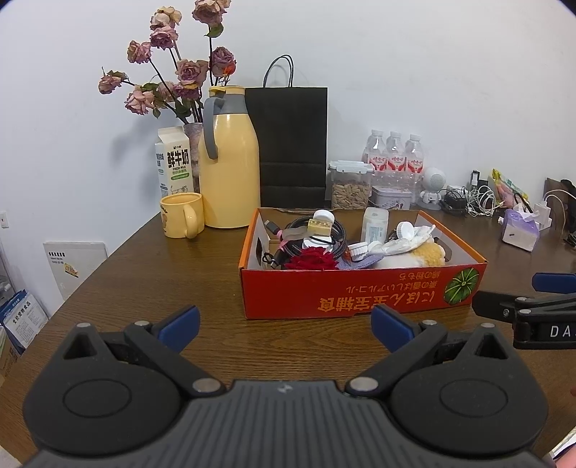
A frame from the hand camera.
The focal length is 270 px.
the yellow thermos jug_width: 0.130 m
the yellow thermos jug depth estimate: 0.522 m
the yellow mug-the brown wooden table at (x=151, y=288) closer to camera: the brown wooden table
